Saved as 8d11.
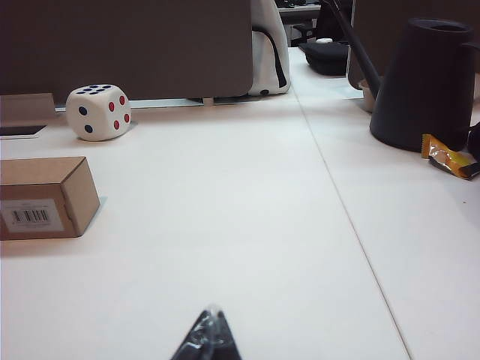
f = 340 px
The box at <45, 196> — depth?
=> About 347mm.
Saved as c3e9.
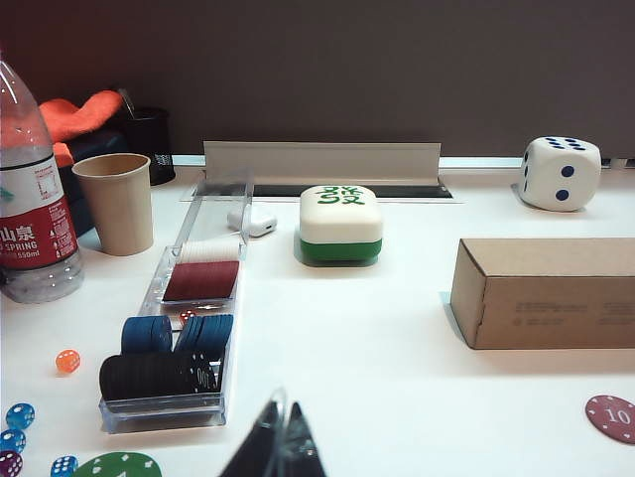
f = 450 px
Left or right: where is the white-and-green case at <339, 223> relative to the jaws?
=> Right.
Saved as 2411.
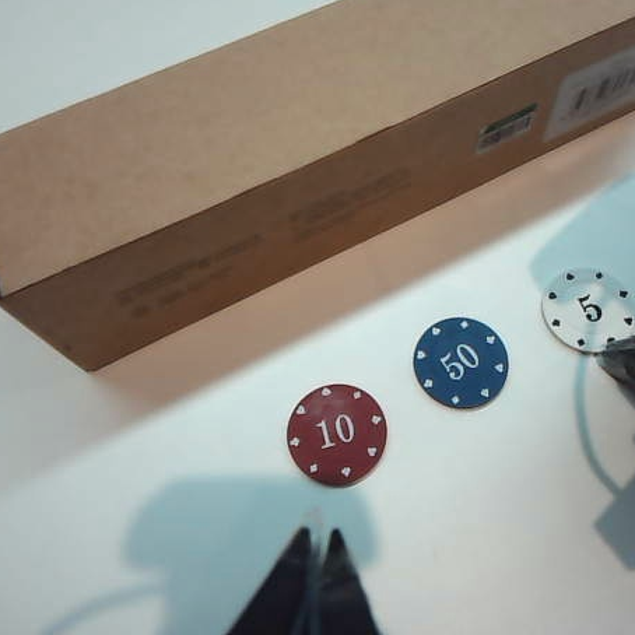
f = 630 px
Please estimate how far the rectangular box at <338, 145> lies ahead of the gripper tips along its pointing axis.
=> About 155mm.
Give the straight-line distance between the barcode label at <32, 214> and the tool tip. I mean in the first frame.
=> About 336mm.
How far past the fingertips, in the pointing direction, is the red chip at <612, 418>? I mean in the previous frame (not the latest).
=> About 140mm.
